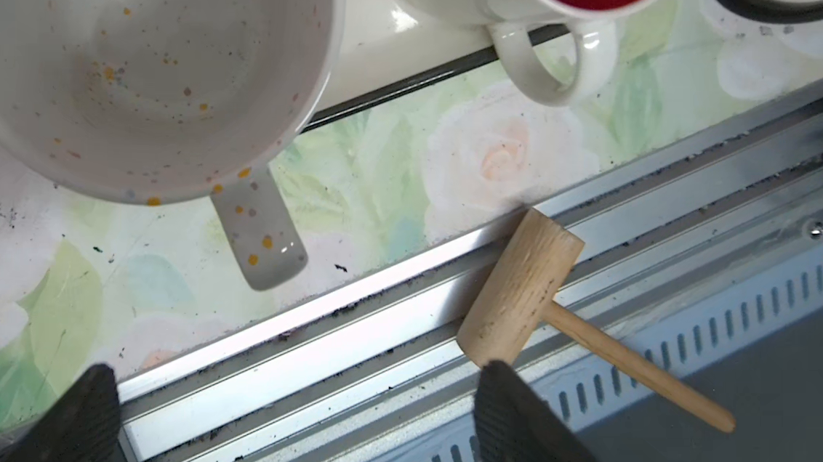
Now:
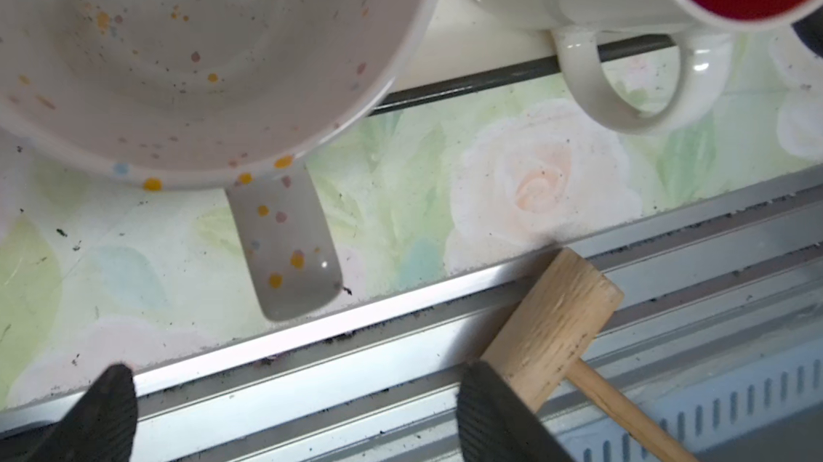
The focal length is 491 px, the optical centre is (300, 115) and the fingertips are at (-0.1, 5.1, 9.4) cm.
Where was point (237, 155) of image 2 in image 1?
[211, 172]
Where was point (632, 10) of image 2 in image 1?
[534, 8]
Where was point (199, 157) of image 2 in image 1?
[185, 178]
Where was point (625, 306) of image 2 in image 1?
[597, 253]
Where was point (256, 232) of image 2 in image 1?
[236, 228]
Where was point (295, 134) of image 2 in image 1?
[252, 151]
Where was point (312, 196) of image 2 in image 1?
[276, 194]
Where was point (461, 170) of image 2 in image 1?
[429, 153]
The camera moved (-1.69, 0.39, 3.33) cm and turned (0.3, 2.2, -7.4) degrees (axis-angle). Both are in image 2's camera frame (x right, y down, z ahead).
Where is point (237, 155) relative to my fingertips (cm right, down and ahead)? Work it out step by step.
Match in image 1: (211, 172)
Lens distortion: small
Corrected for the turn = (211, 172) rotated by (-0.3, -2.2, 7.4) degrees = (185, 162)
Disparity in x = 185 − 237 = -52 px
Pixels from centre = 185 − 300 = -115 px
Depth = (focal length × move right − pixels from centre × move ahead) ÷ disparity = (491 × (-1.69) − (-115) × 3.33) ÷ (-52) = (-829.79 − (-382.95)) ÷ (-52) = -446.84 ÷ (-52) = 8.6 cm
Right of the camera = (x − centre x) × depth ÷ focal length = (237 − 300) × 8.6 ÷ 491 = -1.1 cm
Down from the camera = (y − centre y) × depth ÷ focal length = (155 − 115) × 8.6 ÷ 491 = 0.7 cm
From the fingertips = (right, down, depth) − fingertips = (-1.1, 0.7, 8.6) − (-0.1, 5.1, 9.4) = (-1.0, -4.4, -0.8) cm
Between the fingers? no
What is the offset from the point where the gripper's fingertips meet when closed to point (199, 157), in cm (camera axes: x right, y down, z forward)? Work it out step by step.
Match in image 1: (185, 178)
Lens distortion: small
Corrected for the turn = (185, 178) rotated by (-0.3, -2.2, 7.4) degrees = (157, 165)
Disparity in x = 157 − 199 = -42 px
Pixels from centre = 157 − 300 = -143 px
Depth = (focal length × move right − pixels from centre × move ahead) ÷ disparity = (491 × (-1.69) − (-143) × 3.33) ÷ (-42) = (-829.79 − (-476.19)) ÷ (-42) = -353.6 ÷ (-42) = 8.4 cm
Right of the camera = (x − centre x) × depth ÷ focal length = (199 − 300) × 8.4 ÷ 491 = -1.7 cm
Down from the camera = (y − centre y) × depth ÷ focal length = (157 − 115) × 8.4 ÷ 491 = 0.7 cm
From the fingertips = (right, down, depth) − fingertips = (-1.7, 0.7, 8.4) − (-0.1, 5.1, 9.4) = (-1.6, -4.4, -1.0) cm
Between the fingers? no
